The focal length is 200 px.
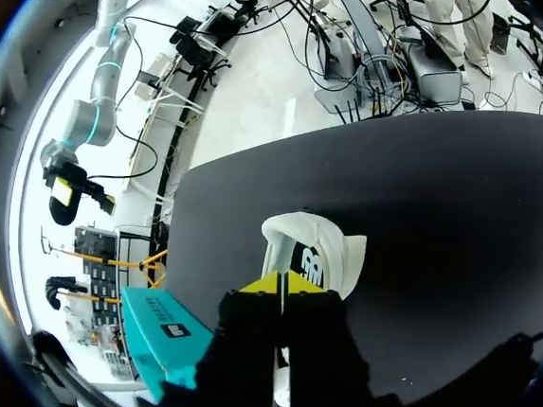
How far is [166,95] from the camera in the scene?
8.068 feet

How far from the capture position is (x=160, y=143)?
2754mm

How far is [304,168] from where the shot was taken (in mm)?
301

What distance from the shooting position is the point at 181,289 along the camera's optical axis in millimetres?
482

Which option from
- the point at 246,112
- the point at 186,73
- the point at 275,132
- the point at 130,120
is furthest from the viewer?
the point at 186,73

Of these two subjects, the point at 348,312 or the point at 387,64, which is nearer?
the point at 348,312

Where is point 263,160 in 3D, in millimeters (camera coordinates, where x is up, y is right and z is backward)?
(80, -14, -367)

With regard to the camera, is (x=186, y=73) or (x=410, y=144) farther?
(x=186, y=73)

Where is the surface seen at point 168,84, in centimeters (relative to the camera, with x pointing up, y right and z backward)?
(170.7, -153.2, -223.9)

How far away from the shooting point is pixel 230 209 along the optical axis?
15.67 inches

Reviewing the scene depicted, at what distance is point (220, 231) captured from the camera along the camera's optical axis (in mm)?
406

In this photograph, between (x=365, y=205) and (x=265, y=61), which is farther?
(x=265, y=61)

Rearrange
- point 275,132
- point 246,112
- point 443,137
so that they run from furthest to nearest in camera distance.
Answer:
point 246,112, point 275,132, point 443,137

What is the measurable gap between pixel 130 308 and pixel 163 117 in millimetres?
3235

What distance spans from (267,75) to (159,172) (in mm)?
2176

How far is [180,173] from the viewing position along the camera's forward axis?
2575 mm

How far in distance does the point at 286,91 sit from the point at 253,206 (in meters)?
1.501

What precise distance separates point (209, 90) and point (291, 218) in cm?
328.0

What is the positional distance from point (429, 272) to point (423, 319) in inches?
2.26

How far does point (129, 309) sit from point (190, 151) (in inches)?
93.61

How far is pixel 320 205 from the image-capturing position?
0.883 ft

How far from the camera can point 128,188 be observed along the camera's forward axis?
2334 millimetres

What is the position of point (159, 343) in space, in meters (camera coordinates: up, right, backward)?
(-0.262, -0.214, -0.261)
